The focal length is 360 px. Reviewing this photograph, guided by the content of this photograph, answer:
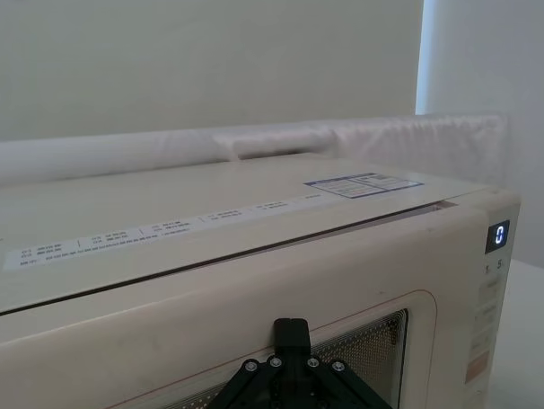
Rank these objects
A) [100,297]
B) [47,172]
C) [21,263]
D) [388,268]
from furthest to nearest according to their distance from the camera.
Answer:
[47,172] → [388,268] → [21,263] → [100,297]

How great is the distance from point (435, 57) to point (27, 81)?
2.839ft

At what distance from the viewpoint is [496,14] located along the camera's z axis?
778 millimetres

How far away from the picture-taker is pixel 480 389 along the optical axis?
1.133 feet

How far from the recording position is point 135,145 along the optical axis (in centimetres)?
40.5

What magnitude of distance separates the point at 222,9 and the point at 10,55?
0.29 metres

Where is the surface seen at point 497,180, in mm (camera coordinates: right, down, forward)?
(543, -58, 852)

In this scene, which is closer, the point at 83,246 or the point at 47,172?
the point at 83,246

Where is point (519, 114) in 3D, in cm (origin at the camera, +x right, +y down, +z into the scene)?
(55.5, -20.2, 79.4)

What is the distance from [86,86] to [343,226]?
0.40m

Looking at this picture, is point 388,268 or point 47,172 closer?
point 388,268

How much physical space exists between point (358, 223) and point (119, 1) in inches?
17.29

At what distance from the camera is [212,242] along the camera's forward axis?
199 millimetres

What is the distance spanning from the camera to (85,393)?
14.8 cm

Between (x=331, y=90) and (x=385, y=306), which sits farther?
(x=331, y=90)

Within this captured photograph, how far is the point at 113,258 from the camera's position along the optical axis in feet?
0.60

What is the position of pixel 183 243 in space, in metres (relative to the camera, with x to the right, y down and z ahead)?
(-0.049, 0.021, 0.198)

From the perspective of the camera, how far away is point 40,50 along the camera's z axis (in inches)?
16.50

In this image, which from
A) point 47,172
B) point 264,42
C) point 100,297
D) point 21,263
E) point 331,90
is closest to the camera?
point 100,297

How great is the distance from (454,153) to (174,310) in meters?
0.75

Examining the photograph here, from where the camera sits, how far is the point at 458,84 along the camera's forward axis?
0.86 metres

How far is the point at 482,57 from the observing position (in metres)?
0.82

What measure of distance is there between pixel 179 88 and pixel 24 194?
280 mm
